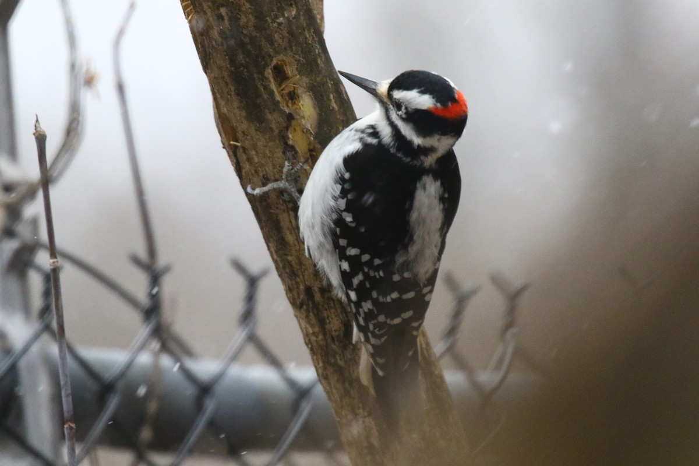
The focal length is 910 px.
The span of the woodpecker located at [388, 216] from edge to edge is 3.3 inches.
